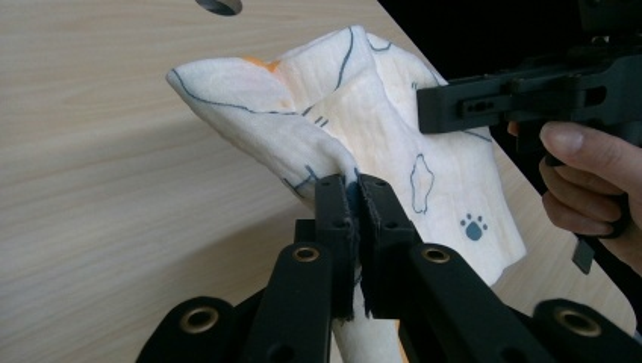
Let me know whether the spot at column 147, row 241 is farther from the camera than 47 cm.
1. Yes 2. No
2
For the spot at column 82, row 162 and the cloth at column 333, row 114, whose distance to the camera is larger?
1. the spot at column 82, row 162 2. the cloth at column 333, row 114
1
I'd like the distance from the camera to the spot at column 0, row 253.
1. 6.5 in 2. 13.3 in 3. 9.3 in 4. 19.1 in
1
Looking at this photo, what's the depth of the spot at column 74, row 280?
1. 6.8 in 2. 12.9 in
1
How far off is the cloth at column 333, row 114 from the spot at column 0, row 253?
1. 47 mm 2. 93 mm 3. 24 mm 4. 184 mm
4
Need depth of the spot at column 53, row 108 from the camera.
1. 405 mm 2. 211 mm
2
